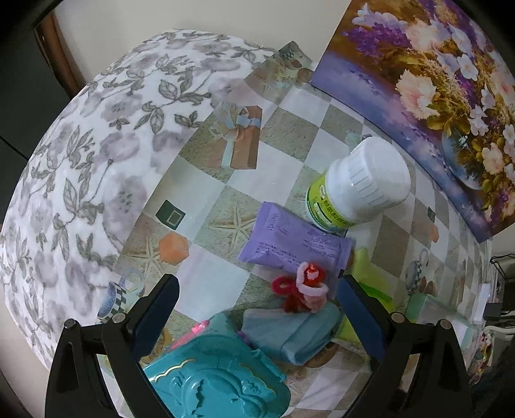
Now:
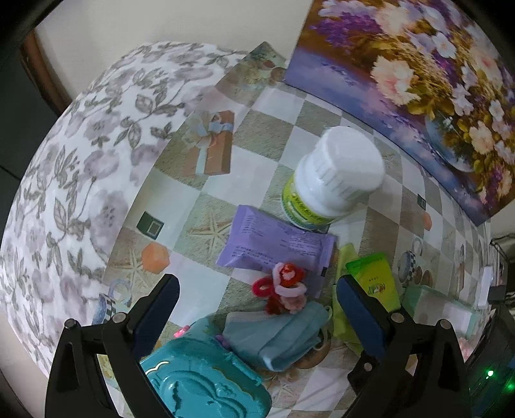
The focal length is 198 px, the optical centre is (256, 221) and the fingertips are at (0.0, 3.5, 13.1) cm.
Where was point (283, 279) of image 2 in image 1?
[307, 279]
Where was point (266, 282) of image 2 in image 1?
[286, 280]
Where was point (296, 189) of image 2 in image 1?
[326, 192]
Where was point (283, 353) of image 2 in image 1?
[303, 350]
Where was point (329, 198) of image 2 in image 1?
[358, 205]
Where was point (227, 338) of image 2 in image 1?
[247, 334]
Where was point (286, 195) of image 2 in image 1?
[313, 196]
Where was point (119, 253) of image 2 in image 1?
[135, 241]
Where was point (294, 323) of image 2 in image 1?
[311, 322]
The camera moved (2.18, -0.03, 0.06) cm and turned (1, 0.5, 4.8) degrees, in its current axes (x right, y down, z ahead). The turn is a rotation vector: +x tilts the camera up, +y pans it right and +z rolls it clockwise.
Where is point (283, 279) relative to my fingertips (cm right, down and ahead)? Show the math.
In image 1: (307, 279)
Lens distortion: too large to triangulate
Estimated depth ≈ 14.9 cm
Right of the camera ≈ 2.1 cm
Down from the camera ≈ 4.6 cm
From the fingertips = (right, down, depth) − fingertips = (2.1, 4.6, 14.9) − (0.0, 3.5, 13.1) = (2.1, 1.1, 1.8) cm
Between the fingers? maybe
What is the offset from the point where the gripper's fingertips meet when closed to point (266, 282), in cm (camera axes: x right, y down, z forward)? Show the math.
In image 1: (286, 280)
Lens distortion: small
With the camera's turn undone = (286, 280) rotated by (-1, -0.5, -4.8) degrees = (289, 281)
Shift in x = 289 − 266 = 23 px
Pixels from centre = 289 − 256 = 33 px
Depth = (focal length × move right − pixels from centre × move ahead) / shift = (198 × 2.18 − 33 × 0.06) / 23 = (431.64 − 1.98) / 23 = 429.66 / 23 = 18.7 cm
Right of the camera ≈ 1.0 cm
Down from the camera ≈ 6.0 cm
From the fingertips = (right, down, depth) − fingertips = (1.0, 6.0, 18.7) − (0.0, 3.5, 13.1) = (1.0, 2.5, 5.6) cm
Between the fingers? no
